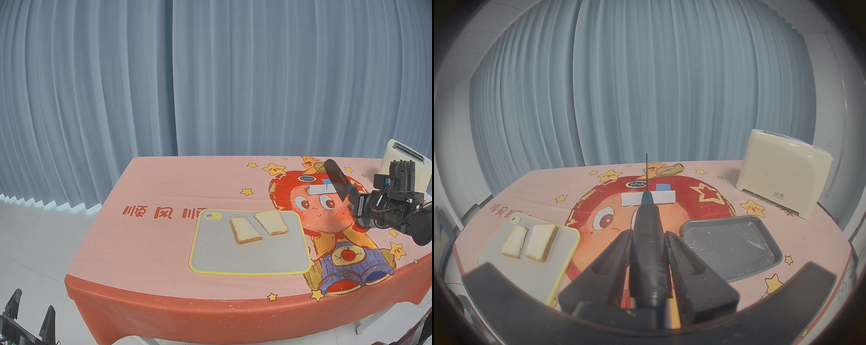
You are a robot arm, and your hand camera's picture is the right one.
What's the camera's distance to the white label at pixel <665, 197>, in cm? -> 24.6
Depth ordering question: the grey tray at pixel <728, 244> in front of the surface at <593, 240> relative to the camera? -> yes
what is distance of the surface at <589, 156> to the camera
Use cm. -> 93.8
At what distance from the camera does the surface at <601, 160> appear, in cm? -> 98.4
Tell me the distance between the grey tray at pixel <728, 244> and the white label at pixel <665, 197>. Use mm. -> 148
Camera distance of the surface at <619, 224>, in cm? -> 20.4
